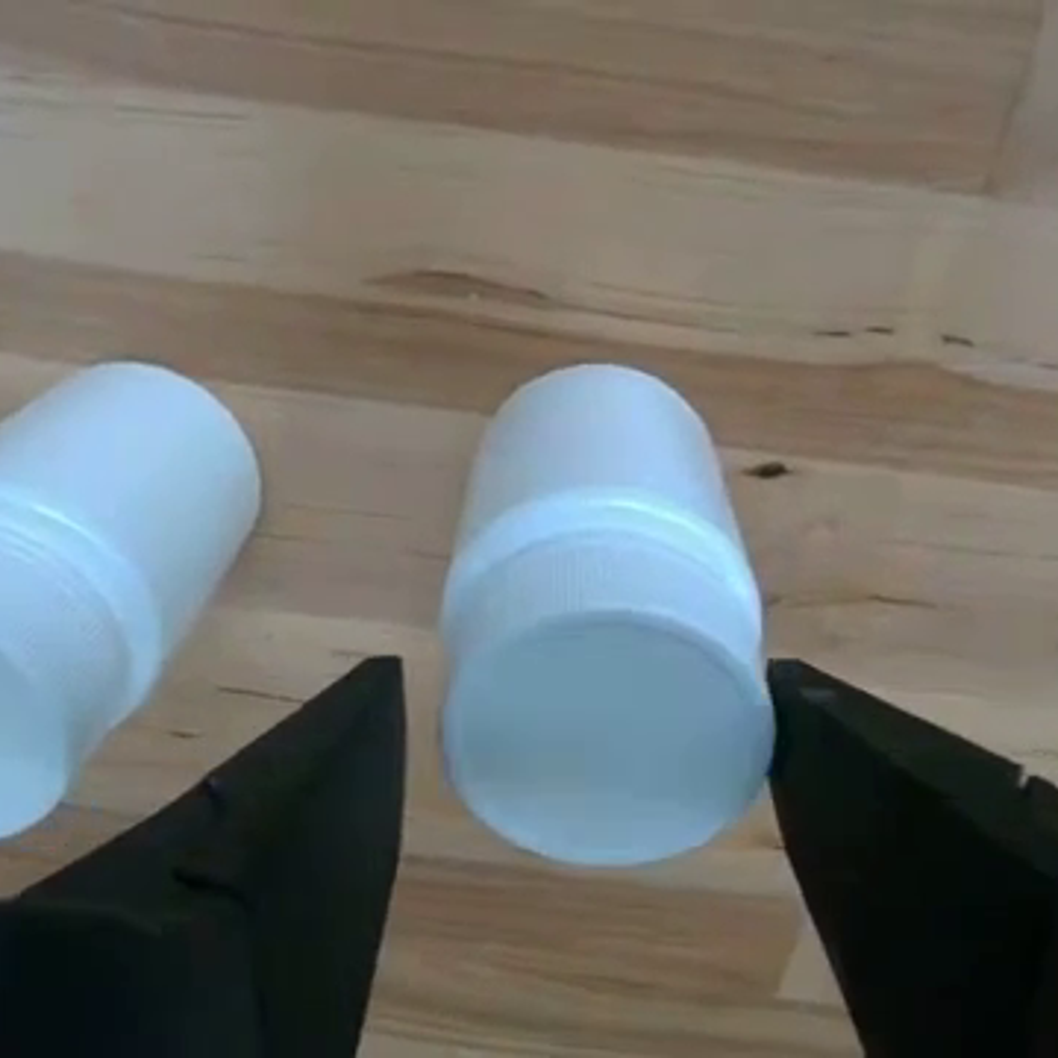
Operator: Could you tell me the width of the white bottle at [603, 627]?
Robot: 3.5 centimeters
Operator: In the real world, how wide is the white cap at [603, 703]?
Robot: 3.3 centimeters
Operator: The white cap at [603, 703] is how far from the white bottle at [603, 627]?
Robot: 0.9 centimeters
